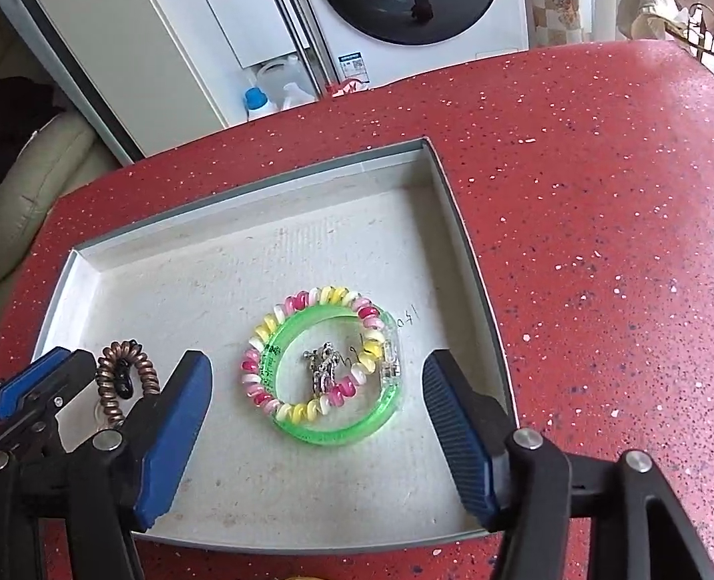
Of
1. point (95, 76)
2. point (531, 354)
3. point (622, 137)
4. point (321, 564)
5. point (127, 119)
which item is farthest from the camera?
point (127, 119)

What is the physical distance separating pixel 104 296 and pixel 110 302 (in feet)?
0.045

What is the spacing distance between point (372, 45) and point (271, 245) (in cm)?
98.8

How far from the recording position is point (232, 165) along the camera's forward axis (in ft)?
1.108

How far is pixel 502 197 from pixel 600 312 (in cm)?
9.5

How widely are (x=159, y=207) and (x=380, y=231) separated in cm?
21.4

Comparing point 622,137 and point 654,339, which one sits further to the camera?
point 622,137

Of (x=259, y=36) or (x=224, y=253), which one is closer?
(x=224, y=253)

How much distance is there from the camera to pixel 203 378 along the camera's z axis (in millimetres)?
110

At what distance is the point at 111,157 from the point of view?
0.992 metres

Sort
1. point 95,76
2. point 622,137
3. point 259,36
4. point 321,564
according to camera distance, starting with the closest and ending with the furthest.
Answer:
point 321,564
point 622,137
point 95,76
point 259,36

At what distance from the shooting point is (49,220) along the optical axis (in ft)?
1.324

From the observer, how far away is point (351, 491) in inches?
6.72

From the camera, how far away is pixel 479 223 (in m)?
0.235

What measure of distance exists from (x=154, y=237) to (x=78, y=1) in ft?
2.533

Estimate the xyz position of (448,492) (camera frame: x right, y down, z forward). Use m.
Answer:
(0.041, 0.088, 0.160)

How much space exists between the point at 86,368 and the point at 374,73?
45.07 inches

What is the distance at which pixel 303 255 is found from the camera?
0.252m

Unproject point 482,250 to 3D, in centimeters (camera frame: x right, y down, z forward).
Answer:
(7.1, -2.1, 22.5)

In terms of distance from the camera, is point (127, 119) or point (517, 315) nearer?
point (517, 315)

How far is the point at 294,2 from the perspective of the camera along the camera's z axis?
731mm

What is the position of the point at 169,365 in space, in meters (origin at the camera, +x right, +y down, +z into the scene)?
(-0.114, 0.049, 0.232)

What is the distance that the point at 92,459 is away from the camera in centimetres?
6.5
